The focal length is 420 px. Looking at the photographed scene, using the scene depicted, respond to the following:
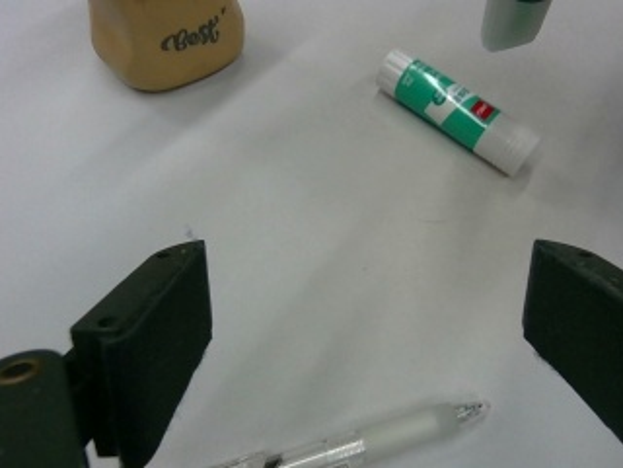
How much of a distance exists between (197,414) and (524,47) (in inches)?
11.99

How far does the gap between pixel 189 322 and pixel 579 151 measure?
25.0 cm

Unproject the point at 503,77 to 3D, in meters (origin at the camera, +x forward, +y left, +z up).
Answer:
(0.271, -0.127, 0.104)

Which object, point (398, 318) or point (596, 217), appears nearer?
point (398, 318)

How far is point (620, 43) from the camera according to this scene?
29.6cm

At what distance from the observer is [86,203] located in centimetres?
21.1

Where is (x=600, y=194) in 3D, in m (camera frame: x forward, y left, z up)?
(0.228, -0.163, 0.022)

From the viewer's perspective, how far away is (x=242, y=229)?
8.19 inches

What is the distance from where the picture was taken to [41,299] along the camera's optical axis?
0.614ft

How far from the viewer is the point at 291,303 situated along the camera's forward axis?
0.190 m

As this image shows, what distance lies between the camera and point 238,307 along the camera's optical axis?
18.9cm

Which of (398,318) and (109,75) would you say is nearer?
(398,318)

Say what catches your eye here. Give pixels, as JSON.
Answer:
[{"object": "clear pen", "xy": [380, 439]}]

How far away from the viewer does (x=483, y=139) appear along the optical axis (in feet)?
0.723

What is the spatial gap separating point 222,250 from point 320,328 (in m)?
0.059

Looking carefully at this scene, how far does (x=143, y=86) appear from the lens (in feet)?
0.788

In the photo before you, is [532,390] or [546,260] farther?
[532,390]

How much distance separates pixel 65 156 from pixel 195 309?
0.177m
